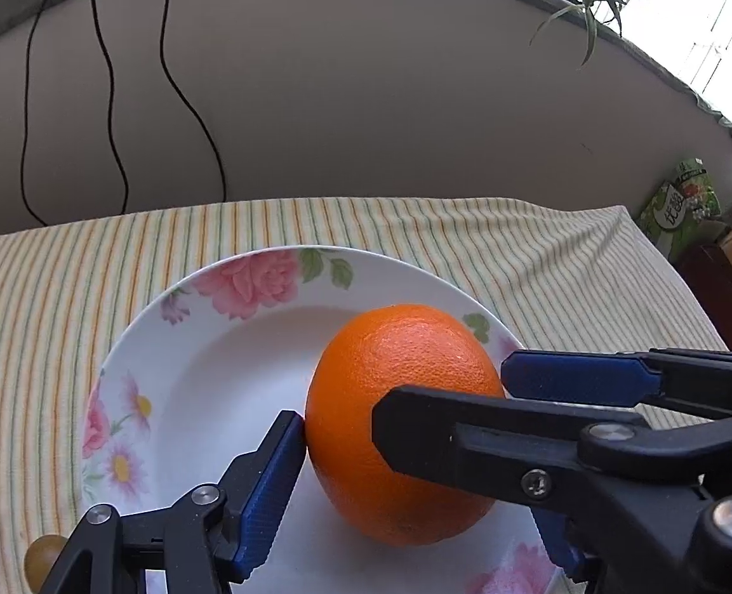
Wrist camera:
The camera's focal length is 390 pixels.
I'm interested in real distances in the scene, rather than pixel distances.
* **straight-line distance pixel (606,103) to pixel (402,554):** 57.2 cm
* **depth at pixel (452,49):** 33.6 cm
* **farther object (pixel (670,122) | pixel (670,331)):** Pixel (670,122)
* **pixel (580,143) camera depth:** 47.1 cm
